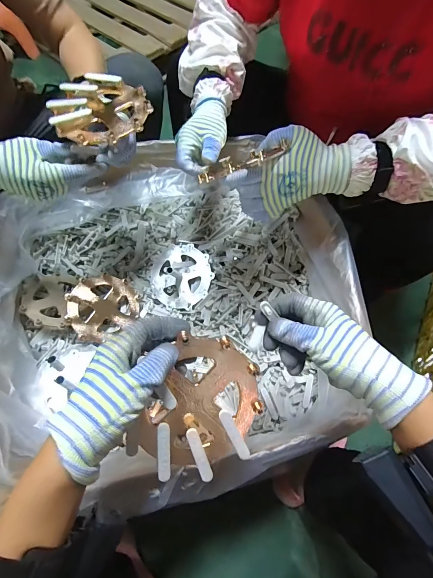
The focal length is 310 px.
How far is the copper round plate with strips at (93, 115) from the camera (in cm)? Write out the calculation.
Opposite edges: (48, 109), (153, 109)
Real size ≈ 15.5 cm
Size in pixels = 153 - 48 = 105 px
Distance from the camera = focal length × real size / size in pixels = 310 × 15.5 / 105 = 45.8 cm
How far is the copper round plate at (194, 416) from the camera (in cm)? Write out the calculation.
Opposite edges: (203, 338), (203, 482)
Real size ≈ 14.0 cm
Size in pixels = 482 - 338 = 144 px
Distance from the camera = focal length × real size / size in pixels = 310 × 14.0 / 144 = 30.1 cm
